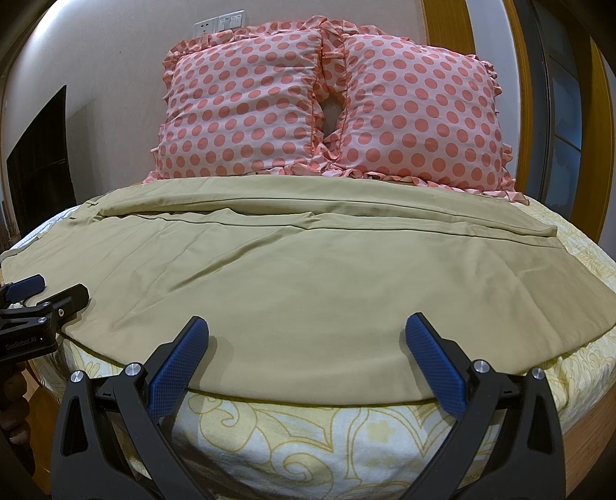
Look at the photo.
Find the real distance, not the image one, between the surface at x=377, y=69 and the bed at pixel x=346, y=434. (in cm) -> approximately 55.3cm
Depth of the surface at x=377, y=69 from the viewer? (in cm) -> approximately 37.0cm
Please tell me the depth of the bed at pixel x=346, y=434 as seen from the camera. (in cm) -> approximately 6.7cm
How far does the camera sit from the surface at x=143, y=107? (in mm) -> approximately 542mm
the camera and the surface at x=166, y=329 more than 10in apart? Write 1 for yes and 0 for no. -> 0
